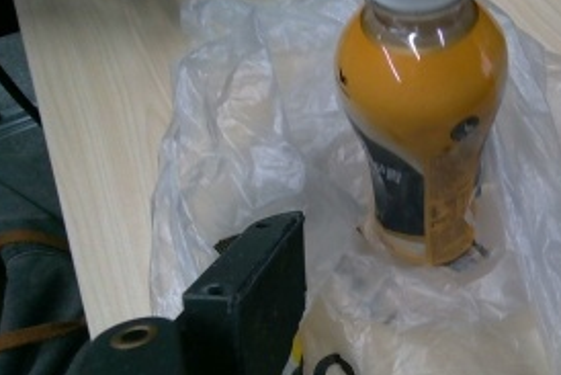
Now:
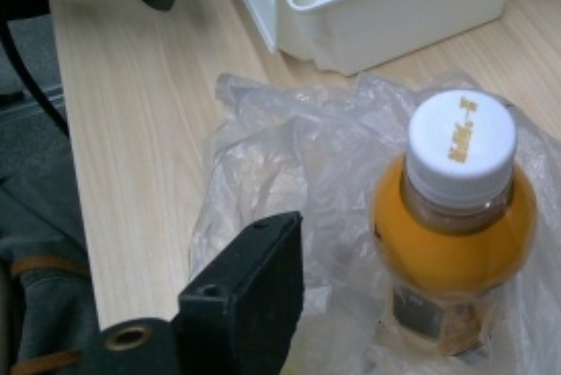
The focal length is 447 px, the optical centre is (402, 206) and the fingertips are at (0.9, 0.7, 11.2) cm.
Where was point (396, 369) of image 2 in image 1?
[384, 274]
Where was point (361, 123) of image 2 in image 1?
[323, 16]
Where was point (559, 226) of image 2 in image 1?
[534, 93]
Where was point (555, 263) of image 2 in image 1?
[533, 128]
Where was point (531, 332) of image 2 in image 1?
[518, 207]
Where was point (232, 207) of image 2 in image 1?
[200, 107]
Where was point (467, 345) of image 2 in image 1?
[457, 251]
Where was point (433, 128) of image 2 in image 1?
out of view
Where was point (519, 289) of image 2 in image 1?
[498, 159]
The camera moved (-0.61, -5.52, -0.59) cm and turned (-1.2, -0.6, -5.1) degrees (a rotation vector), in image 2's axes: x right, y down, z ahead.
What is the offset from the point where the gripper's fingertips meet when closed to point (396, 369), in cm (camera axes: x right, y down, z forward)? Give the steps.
Match in image 1: (384, 274)
Lens distortion: small
Corrected for the turn = (384, 274) rotated by (1.2, 0.6, 5.1) degrees = (383, 263)
Parallax in y = 263 - 369 = -106 px
Pixels from centre = 263 - 206 = 57 px
Depth = (focal length * move down - pixels from centre * move ahead) / parallax = (447 * (-5.52) - 57 * (-0.59)) / (-106) = (-2467.44 - (-33.63)) / (-106) = -2433.81 / (-106) = 23.0 cm
Right of the camera = (x - centre x) * depth / focal length = (396 - 402) * 23.0 / 447 = -0.3 cm
Down from the camera = (y - centre y) * depth / focal length = (369 - 206) * 23.0 / 447 = 8.4 cm
Offset = (right, down, depth) - fingertips = (-0.3, 8.4, 23.0) - (0.9, 0.7, 11.2) = (-1.2, 7.7, 11.8) cm
Is that point where the fingertips would close? no
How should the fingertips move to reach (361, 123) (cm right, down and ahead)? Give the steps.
Match in image 1: (323, 16)
Lens distortion: small
Corrected for the turn = (323, 16) rotated by (1.2, 0.6, 5.1) degrees = (345, -1)
Parallax in y = -1 - 123 = -124 px
Pixels from centre = -1 - 206 = -207 px
Depth = (focal length * move down - pixels from centre * move ahead) / parallax = (447 * (-5.52) - (-207) * (-0.59)) / (-124) = (-2467.44 - 122.13) / (-124) = -2589.57 / (-124) = 20.9 cm
Right of the camera = (x - centre x) * depth / focal length = (361 - 402) * 20.9 / 447 = -1.9 cm
Down from the camera = (y - centre y) * depth / focal length = (123 - 206) * 20.9 / 447 = -3.9 cm
Offset = (right, down, depth) - fingertips = (-1.9, -3.9, 20.9) - (0.9, 0.7, 11.2) = (-2.8, -4.6, 9.7) cm
Is that point where the fingertips would close? no
